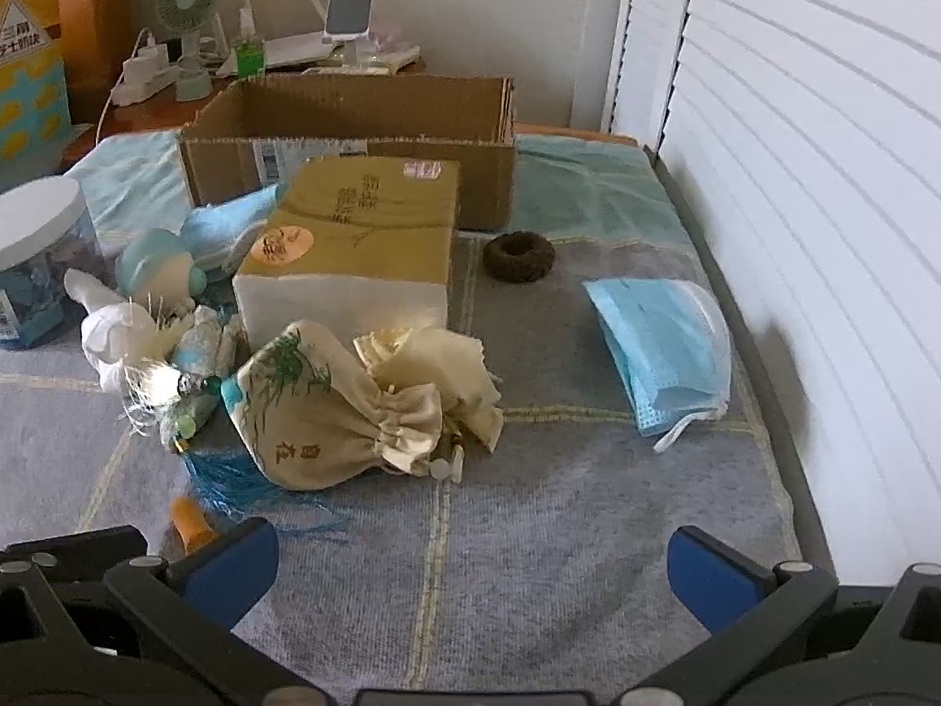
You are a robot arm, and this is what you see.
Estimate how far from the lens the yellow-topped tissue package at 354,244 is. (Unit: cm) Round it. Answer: About 26cm.
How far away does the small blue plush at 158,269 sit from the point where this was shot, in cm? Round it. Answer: About 29cm from the camera.
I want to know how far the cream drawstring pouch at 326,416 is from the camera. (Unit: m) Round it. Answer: I'd estimate 0.23m.
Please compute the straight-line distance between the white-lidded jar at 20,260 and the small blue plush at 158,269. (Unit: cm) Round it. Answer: About 9cm.
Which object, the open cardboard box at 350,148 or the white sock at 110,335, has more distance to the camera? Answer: Probably the open cardboard box.
